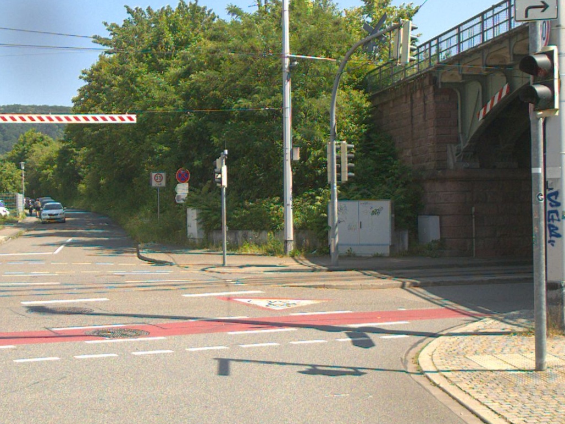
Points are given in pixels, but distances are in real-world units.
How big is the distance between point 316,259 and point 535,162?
8519 mm

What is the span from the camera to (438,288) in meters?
18.0

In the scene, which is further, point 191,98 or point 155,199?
point 155,199

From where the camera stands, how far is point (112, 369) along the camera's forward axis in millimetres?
8896

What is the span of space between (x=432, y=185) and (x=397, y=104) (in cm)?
438

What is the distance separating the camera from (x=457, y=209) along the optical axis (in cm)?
2929

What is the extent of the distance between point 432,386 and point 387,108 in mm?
26695

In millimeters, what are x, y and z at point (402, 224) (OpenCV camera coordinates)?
(3904, 383, 29684)

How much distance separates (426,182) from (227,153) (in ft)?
25.0

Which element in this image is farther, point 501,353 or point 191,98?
point 191,98

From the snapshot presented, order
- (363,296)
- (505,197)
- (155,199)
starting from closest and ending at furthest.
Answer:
1. (363,296)
2. (505,197)
3. (155,199)

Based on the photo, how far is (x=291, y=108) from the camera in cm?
3052

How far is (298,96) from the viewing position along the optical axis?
31.8m

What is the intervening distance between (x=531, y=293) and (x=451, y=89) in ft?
44.0

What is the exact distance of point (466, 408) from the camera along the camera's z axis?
762 cm

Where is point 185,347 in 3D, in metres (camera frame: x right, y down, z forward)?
(-1.16, 1.55, 10.60)

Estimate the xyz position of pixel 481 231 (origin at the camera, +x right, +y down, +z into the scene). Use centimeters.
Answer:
(638, 58, 2943)

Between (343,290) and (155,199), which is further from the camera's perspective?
(155,199)

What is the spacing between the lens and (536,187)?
30.7 meters

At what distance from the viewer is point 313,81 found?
31923mm

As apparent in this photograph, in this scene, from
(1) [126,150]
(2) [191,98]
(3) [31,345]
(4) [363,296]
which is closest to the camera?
(3) [31,345]

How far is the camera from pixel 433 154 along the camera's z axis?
30.1 m

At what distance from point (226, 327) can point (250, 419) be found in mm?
5415
